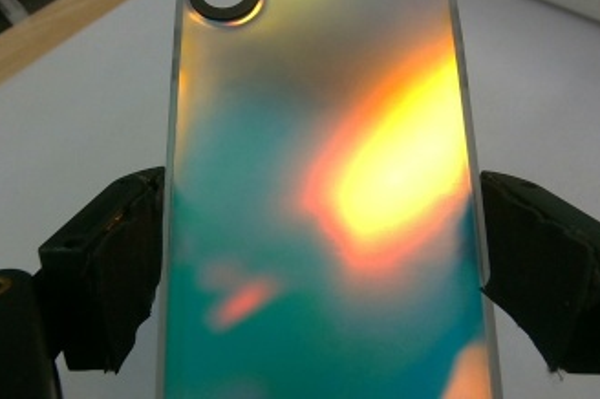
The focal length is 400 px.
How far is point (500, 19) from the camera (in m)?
0.27
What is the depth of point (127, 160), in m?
0.25
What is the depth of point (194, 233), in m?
0.08
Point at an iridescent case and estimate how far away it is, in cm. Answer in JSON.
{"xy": [326, 187], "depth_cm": 8.1}
